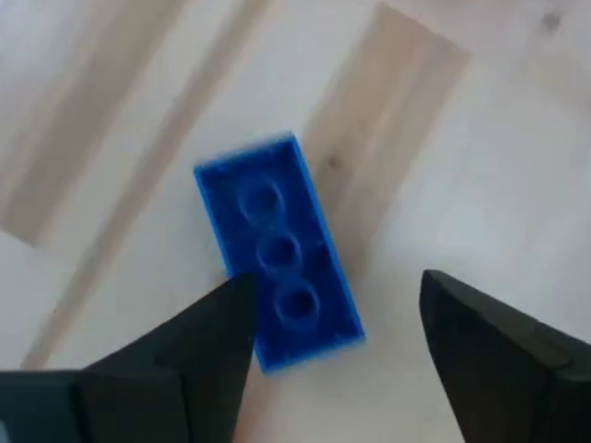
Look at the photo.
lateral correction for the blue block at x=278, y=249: left
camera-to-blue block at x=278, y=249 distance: 4.7 inches
